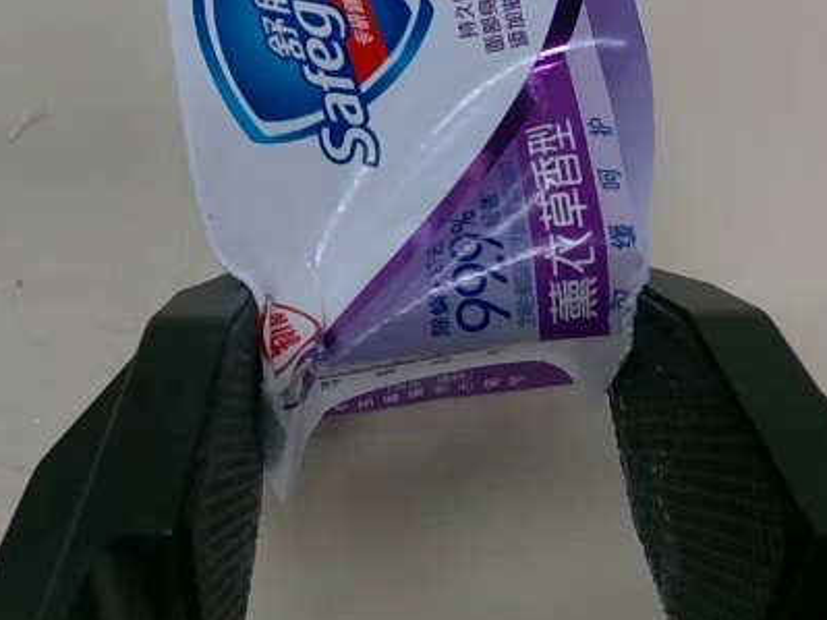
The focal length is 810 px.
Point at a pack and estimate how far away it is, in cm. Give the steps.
Position in the image: (411, 63)
Endpoints: (185, 116), (643, 37)
Size in the image = √((643 - 185)² + (116 - 37)²) = 465 px
Real size ≈ 5.4 cm
Depth = focal length · real size / size in the image = 810 · 5.4 / 465 = 9.4 cm
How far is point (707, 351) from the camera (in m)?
0.072
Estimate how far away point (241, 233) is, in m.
0.091
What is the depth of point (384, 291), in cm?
8.4
